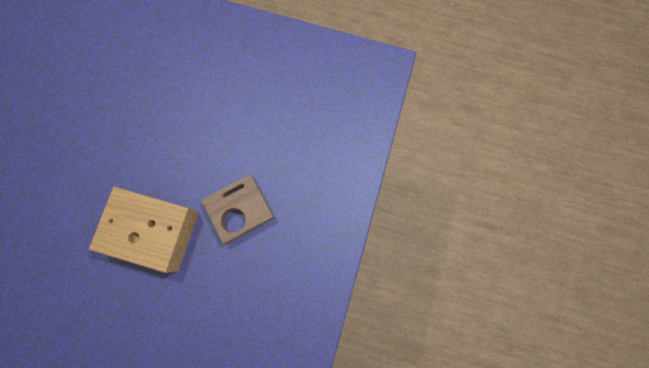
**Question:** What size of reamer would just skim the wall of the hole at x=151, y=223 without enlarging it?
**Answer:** 1 centimetre

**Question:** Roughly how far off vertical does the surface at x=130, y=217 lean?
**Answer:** 90 degrees

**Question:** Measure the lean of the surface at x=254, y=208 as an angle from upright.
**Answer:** 90 degrees

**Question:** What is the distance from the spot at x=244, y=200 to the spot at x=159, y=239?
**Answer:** 12 centimetres

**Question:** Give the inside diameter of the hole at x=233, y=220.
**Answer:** 4 centimetres

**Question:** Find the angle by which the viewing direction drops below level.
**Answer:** 80 degrees

